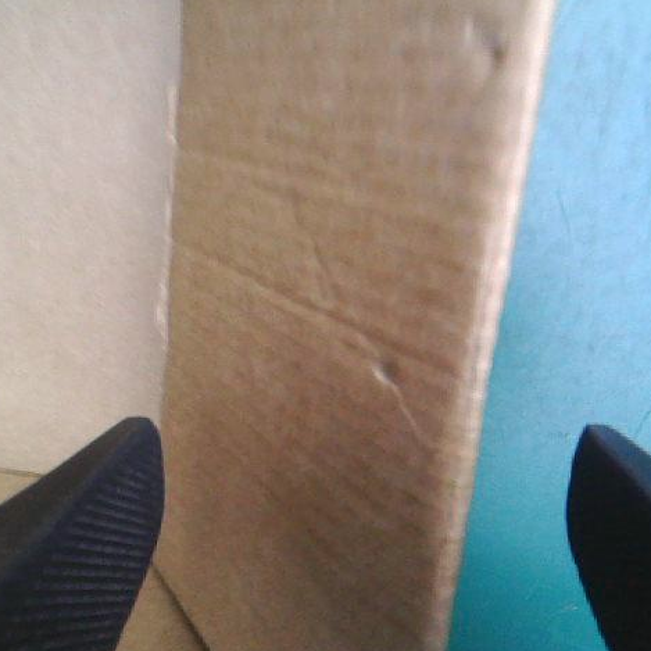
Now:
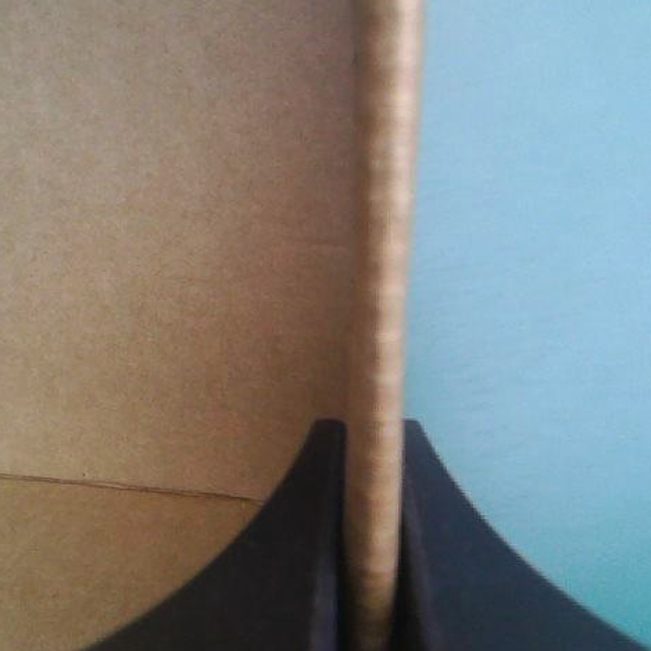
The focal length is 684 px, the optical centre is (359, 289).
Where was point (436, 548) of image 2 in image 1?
on the gripper
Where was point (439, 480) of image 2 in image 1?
on the gripper
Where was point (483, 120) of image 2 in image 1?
out of view
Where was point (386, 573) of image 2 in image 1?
moved
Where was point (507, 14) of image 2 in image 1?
out of view
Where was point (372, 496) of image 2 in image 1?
moved
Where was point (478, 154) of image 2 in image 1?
out of view
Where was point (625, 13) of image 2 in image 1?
out of view
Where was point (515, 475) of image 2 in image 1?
out of view
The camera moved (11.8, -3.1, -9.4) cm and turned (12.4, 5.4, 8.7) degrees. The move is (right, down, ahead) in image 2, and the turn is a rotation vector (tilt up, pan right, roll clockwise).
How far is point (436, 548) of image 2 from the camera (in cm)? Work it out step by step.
Match in image 1: it moves with the camera, so can't triangulate
Depth by eye ≈ 8.0 cm
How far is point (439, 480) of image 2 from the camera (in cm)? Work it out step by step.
Match in image 1: it moves with the camera, so can't triangulate
Depth by eye ≈ 9.7 cm
